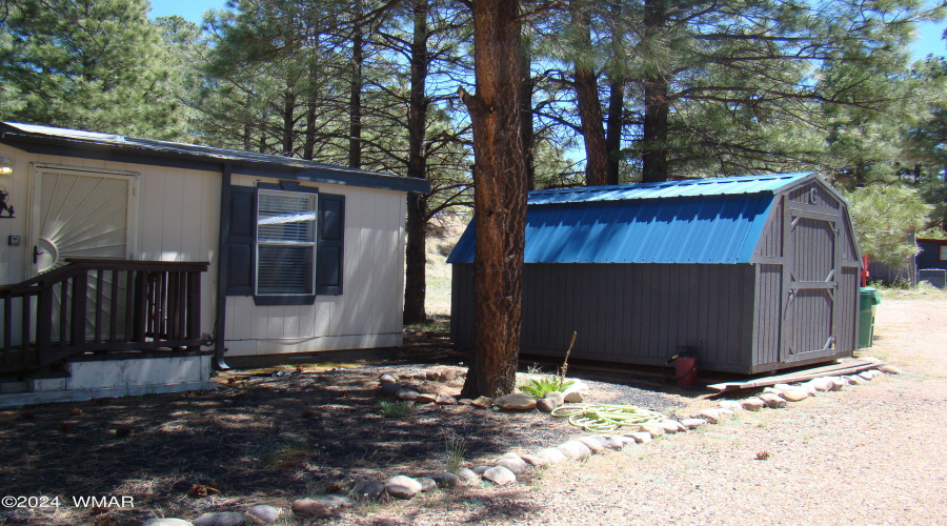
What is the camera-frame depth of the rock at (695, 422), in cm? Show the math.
Edge pixels: (682, 424), (707, 421)
Physical span parallel to the image plane ≈ 20.2 cm
Apparent span = √((707 − 682)² + (424 − 421)²) = 25 px
Focal length ≈ 710 px
Depth = focal length × physical span ÷ apparent span = 710 × 20.2 ÷ 25 = 573.7 cm
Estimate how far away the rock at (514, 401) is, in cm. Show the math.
Edge pixels: (493, 401), (536, 401)
Physical span parallel to the image plane ≈ 35.9 cm
Apparent span = 536 − 493 = 43 px
Depth = focal length × physical span ÷ apparent span = 710 × 35.9 ÷ 43 = 592.8 cm
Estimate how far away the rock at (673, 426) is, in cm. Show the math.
Edge pixels: (659, 426), (684, 426)
Physical span parallel to the image plane ≈ 19.3 cm
Apparent span = 684 − 659 = 25 px
Depth = focal length × physical span ÷ apparent span = 710 × 19.3 ÷ 25 = 548.1 cm
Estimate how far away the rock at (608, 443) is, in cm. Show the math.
Edge pixels: (592, 436), (622, 440)
Physical span parallel to the image plane ≈ 20.9 cm
Apparent span = √((622 − 592)² + (440 − 436)²) = 30 px
Depth = focal length × physical span ÷ apparent span = 710 × 20.9 ÷ 30 = 494.6 cm
